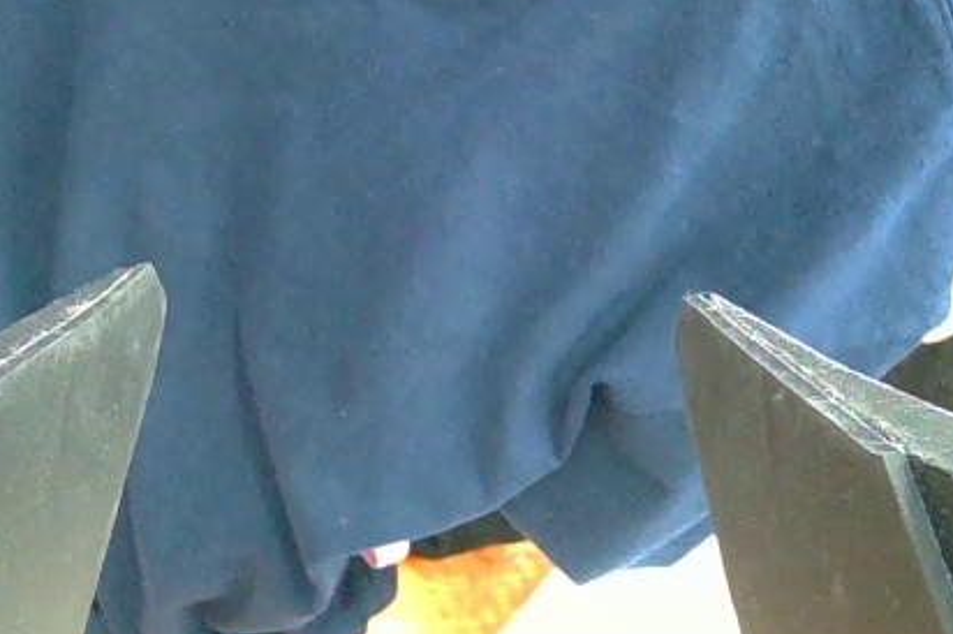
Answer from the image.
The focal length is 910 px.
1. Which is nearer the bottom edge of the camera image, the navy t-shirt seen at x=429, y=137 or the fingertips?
the fingertips
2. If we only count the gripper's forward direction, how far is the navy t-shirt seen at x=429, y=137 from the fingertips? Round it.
11cm
